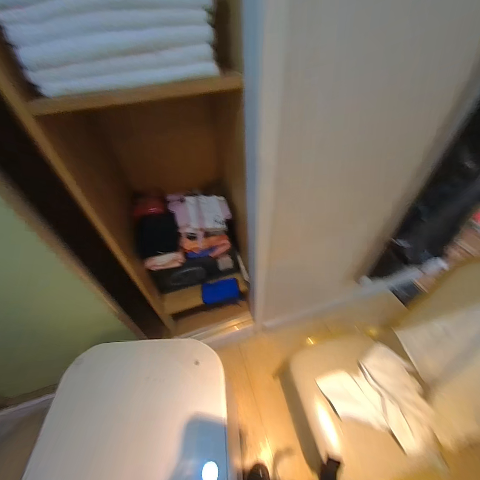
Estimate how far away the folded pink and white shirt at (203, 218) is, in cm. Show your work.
Edges: (168, 208), (229, 208)
Actual size ≈ 26.0 cm
Size in pixels = 229 − 168 = 61 px
Focal length ≈ 220 px
Depth = focal length × actual size / size in pixels = 220 × 26.0 / 61 = 93.8 cm
